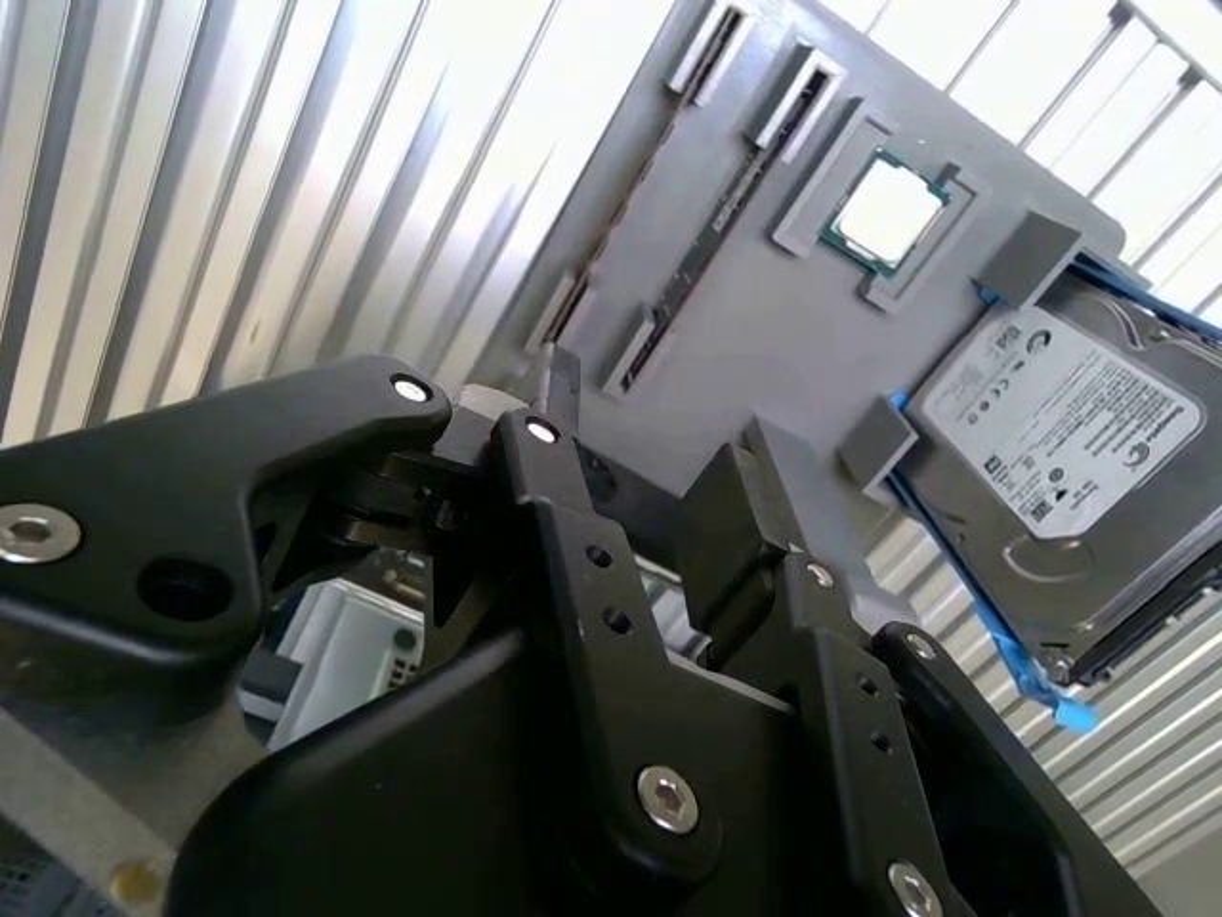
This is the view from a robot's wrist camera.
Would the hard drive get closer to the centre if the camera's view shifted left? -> no
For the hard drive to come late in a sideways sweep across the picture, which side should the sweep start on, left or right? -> left
